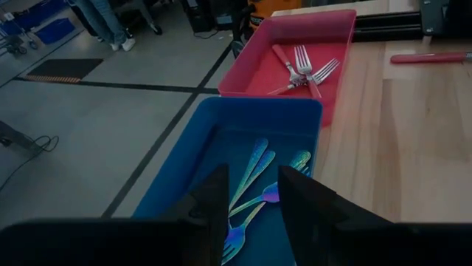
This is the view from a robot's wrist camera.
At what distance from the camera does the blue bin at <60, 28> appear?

Approximately 408.6 centimeters.

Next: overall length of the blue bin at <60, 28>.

Approximately 55.8 centimeters.

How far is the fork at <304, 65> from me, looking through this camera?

Approximately 46.5 centimeters.

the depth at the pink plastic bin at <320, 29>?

Approximately 49.4 centimeters.

